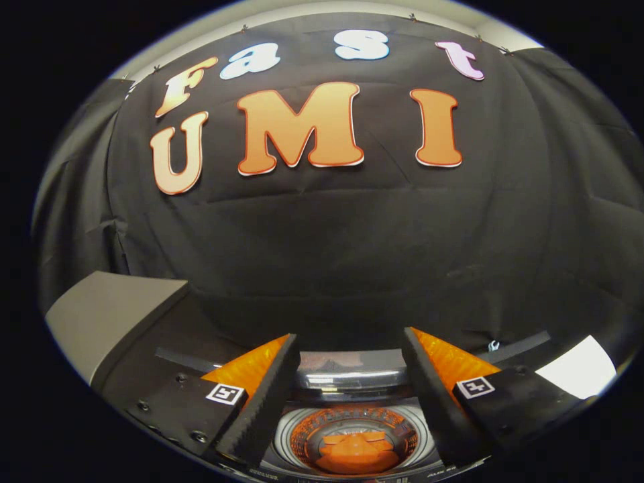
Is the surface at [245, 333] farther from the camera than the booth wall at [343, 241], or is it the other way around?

The surface at [245, 333] lies farther out.

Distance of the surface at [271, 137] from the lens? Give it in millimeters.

583 millimeters or so.

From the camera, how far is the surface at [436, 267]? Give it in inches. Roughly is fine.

It's roughly 27 inches from the lens.

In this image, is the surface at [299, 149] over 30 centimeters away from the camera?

yes

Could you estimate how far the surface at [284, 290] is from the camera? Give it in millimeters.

I'd estimate 747 millimeters.

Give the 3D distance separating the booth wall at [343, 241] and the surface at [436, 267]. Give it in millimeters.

I'd say 353 millimeters.

